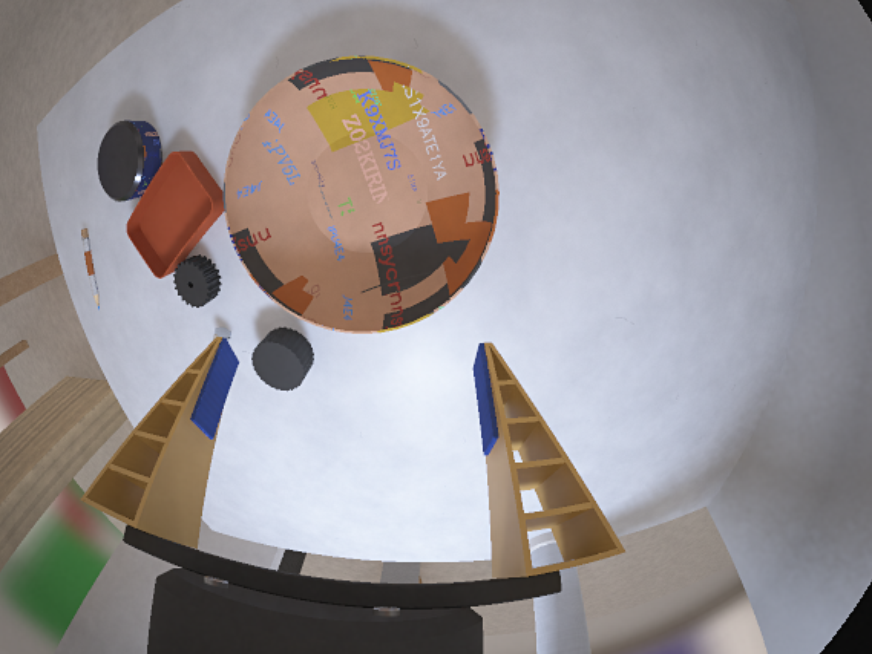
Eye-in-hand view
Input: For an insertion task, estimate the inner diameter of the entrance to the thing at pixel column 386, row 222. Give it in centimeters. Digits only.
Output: 19.0
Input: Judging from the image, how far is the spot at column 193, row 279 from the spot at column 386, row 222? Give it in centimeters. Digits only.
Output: 19.7
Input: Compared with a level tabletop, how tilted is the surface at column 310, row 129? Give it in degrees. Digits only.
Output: 38
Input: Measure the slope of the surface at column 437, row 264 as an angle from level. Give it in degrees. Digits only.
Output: 45
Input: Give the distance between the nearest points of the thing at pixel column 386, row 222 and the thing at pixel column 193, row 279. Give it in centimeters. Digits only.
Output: 7.9
